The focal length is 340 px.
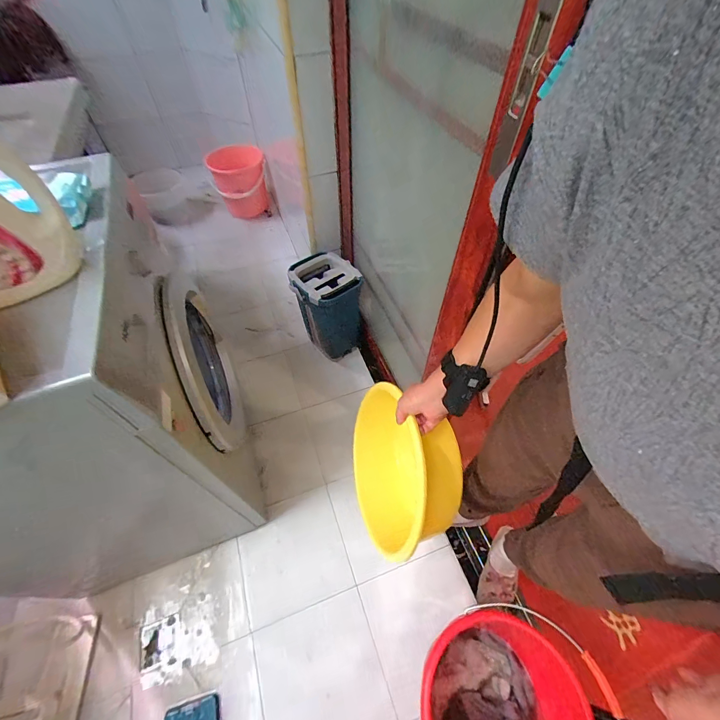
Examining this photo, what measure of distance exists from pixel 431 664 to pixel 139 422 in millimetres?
724

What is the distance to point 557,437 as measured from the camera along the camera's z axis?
0.487m

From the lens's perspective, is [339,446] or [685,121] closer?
[685,121]

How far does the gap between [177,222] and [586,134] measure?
225.1 centimetres

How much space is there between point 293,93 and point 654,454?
1.271 m

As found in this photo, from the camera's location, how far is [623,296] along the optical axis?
18.7 centimetres

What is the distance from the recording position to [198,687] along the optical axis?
86.7 centimetres

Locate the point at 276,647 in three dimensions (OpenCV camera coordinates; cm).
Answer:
(-22.3, 76.5, 91.3)

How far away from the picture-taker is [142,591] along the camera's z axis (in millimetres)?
989

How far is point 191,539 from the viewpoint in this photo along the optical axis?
0.964 m

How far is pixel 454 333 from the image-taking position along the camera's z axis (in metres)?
0.696

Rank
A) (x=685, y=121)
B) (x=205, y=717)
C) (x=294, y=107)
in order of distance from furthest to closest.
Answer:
(x=294, y=107), (x=205, y=717), (x=685, y=121)

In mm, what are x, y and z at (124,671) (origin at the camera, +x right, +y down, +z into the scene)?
(-608, 803, 885)

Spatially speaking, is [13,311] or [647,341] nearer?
[647,341]

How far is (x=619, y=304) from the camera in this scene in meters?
0.190

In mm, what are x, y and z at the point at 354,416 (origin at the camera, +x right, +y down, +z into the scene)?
(-21, 205, 1256)

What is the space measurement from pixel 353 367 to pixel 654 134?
1419 mm

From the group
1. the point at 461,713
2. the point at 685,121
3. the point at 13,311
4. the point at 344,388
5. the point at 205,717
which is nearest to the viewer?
the point at 685,121

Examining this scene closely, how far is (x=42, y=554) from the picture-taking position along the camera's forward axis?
2.461 feet

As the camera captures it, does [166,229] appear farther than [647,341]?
Yes

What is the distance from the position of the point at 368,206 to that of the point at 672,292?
3.394 ft

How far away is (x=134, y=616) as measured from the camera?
3.119ft

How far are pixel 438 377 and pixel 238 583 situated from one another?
93.1 cm
